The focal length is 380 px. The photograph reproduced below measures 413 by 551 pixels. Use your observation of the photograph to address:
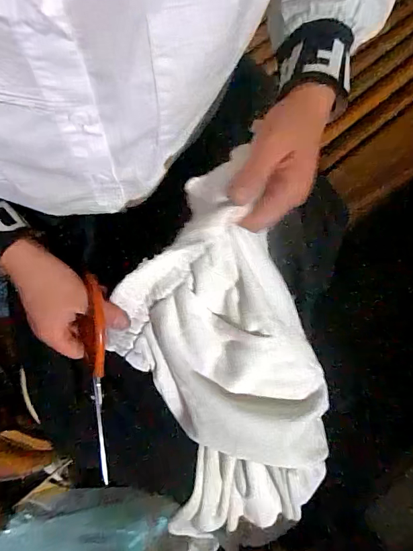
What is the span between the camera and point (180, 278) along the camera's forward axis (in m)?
0.352

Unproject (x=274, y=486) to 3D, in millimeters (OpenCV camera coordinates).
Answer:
(76, 235, 419)

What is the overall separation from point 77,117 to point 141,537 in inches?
27.32

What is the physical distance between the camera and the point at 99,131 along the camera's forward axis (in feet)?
0.898

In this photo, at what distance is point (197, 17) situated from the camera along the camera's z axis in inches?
8.80

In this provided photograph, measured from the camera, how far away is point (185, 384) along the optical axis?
361mm

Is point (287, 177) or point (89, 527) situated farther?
point (89, 527)

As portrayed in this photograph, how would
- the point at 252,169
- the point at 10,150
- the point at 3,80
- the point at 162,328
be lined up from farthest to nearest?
1. the point at 162,328
2. the point at 252,169
3. the point at 10,150
4. the point at 3,80

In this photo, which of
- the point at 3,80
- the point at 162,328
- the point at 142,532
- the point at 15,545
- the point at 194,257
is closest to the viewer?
the point at 3,80

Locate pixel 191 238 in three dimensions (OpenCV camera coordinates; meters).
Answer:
(-0.012, -0.031, 0.312)

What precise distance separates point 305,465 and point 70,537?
49.6cm

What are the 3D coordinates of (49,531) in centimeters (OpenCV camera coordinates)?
(-26.2, 42.6, 62.9)

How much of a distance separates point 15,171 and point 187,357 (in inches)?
8.47

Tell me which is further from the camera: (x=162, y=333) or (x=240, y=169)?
(x=162, y=333)

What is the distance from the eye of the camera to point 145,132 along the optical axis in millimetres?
294

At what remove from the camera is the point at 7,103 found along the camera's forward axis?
0.230 metres

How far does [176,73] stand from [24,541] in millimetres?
719

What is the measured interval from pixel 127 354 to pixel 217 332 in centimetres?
10.0

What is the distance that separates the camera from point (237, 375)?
0.357 metres

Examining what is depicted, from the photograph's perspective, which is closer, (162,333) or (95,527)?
(162,333)

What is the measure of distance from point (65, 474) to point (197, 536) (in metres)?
0.253

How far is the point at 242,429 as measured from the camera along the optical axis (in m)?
0.347

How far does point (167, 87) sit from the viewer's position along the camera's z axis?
0.260 metres
